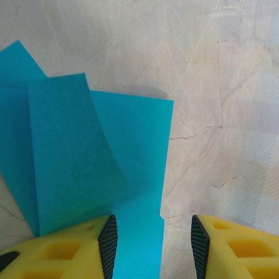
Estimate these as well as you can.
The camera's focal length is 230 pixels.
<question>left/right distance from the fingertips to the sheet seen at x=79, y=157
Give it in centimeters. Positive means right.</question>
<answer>-2.4</answer>
